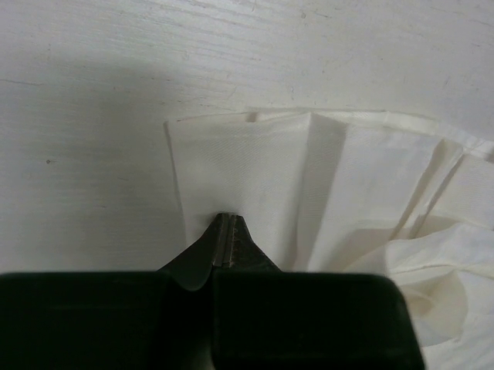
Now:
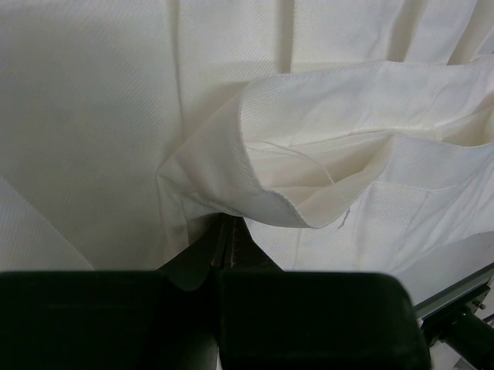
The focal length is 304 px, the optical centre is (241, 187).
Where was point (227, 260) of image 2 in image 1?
on the gripper
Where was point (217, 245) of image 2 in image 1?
on the gripper
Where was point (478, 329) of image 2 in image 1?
out of view
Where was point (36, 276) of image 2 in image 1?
on the gripper
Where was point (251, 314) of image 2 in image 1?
on the gripper
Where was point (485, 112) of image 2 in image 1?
out of view
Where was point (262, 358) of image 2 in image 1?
on the gripper
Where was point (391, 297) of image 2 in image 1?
on the gripper
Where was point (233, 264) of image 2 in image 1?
on the gripper
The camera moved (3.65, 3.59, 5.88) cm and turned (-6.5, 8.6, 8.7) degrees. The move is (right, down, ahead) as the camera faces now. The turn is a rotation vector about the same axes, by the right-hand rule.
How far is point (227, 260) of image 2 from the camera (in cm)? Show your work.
Same point in image 1: it moves with the camera, so can't triangulate
Estimated depth ≈ 8.9 cm
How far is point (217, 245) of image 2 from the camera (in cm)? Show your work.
Same point in image 1: it moves with the camera, so can't triangulate
Estimated depth ≈ 10.1 cm
